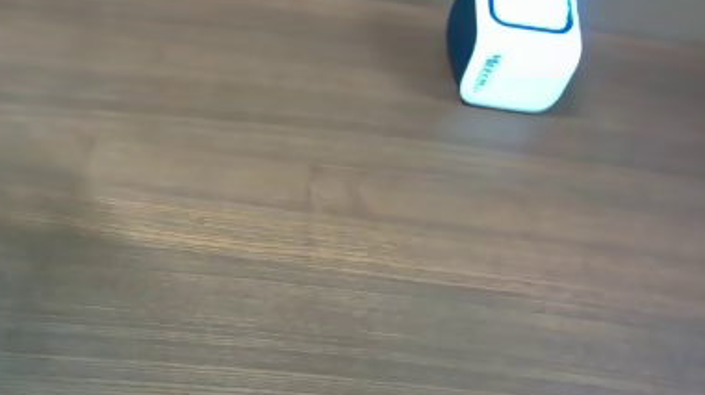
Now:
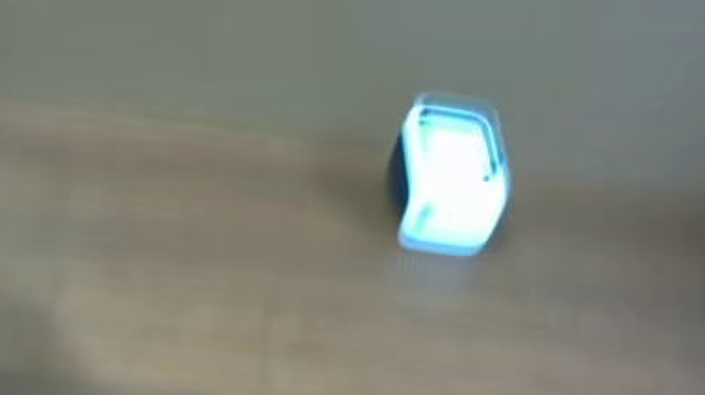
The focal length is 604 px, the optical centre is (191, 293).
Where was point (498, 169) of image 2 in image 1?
[574, 21]
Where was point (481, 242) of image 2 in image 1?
[552, 98]
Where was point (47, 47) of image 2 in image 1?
out of view
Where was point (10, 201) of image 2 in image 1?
[31, 56]
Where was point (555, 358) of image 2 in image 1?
[624, 227]
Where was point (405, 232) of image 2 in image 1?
[467, 87]
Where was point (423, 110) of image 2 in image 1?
out of view
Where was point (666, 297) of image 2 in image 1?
out of view
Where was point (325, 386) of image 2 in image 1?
[372, 252]
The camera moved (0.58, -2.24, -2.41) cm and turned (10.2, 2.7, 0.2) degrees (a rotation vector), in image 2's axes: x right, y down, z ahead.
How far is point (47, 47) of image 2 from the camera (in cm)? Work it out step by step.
In image 1: out of view, so can't triangulate
Depth by eye ≈ 63.9 cm
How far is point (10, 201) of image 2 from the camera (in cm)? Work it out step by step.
In image 1: (31, 56)
Lens distortion: small
Without the rotation = (31, 56) rotated by (-10.2, -2.7, -0.2) degrees = (9, 171)
Disparity in y = 171 − 201 = -30 px
Pixels from centre = 171 − 293 = -122 px
Depth = (focal length × move down − pixels from centre × move ahead) ÷ disparity = (604 × (-2.24) − (-122) × (-2.41)) ÷ (-30) = (-1352.96 − 294.02) ÷ (-30) = -1646.98 ÷ (-30) = 54.9 cm
